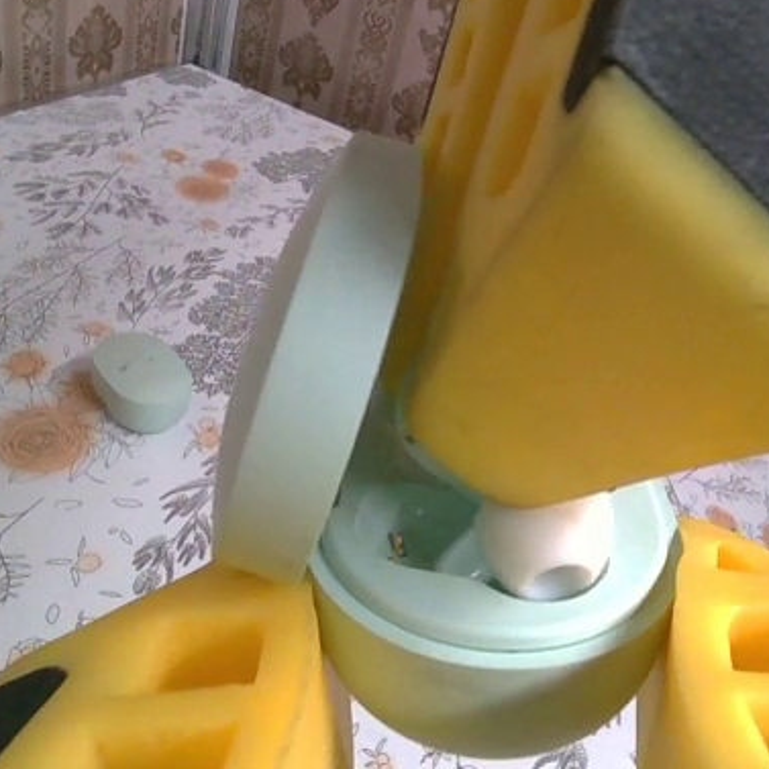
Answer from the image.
### If the wrist camera rolled 180 degrees about its lens axis, on which side of the lid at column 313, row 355 would the earbud at column 547, row 553 appear, left or right?
Left

### A lid slides in horizontally and hides the lid only after hiding the earbud at column 547, row 553. From which side of the image does it enter: left or right?
Right

